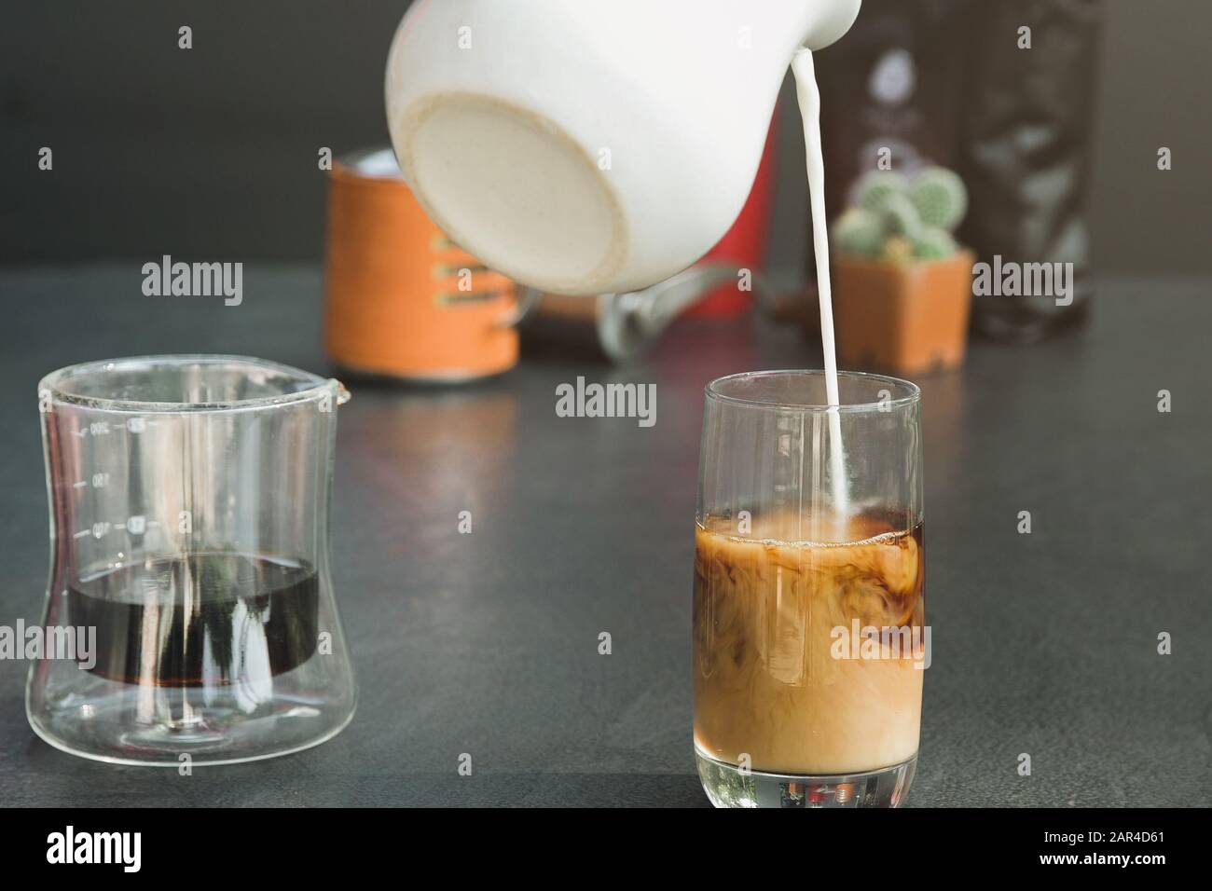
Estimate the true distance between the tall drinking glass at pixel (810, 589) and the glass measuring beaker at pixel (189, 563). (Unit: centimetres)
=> 17.9 centimetres
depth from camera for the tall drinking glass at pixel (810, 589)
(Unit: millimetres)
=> 642 millimetres
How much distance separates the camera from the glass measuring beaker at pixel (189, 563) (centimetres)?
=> 70.6 centimetres
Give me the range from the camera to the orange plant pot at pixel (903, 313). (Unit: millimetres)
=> 1299 millimetres
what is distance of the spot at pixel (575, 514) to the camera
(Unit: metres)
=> 0.973 metres
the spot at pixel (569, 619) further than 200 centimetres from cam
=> nope
